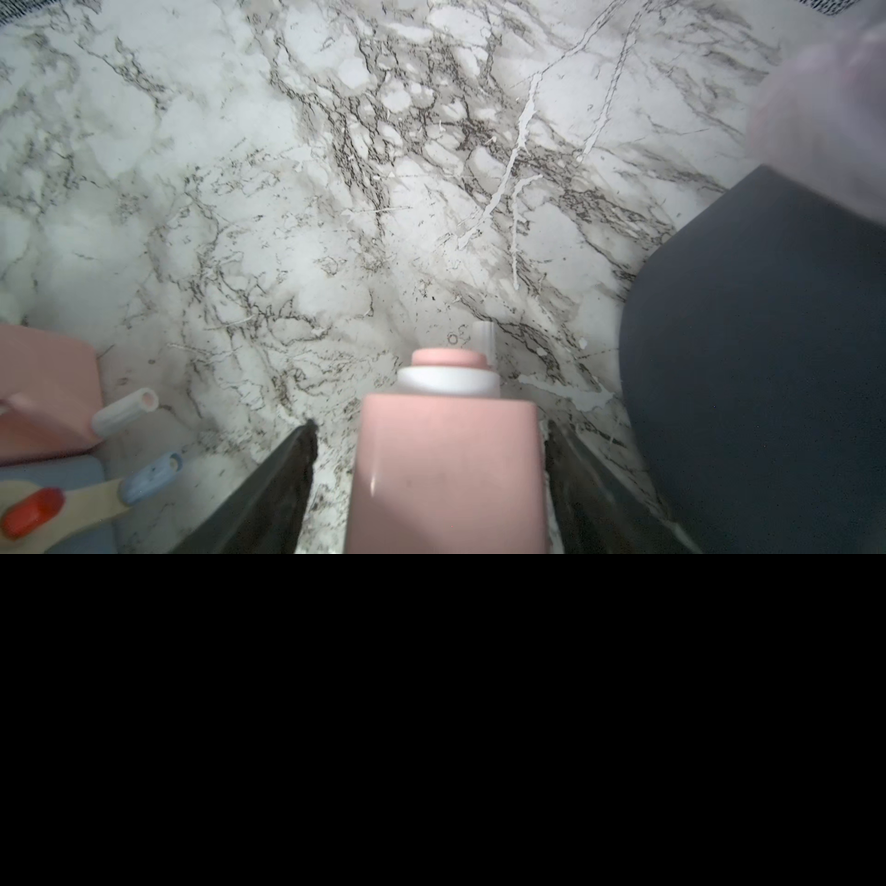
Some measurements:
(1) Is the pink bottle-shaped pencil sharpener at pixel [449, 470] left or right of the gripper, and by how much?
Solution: 0.4 centimeters right to line up with the pink bottle-shaped pencil sharpener at pixel [449, 470].
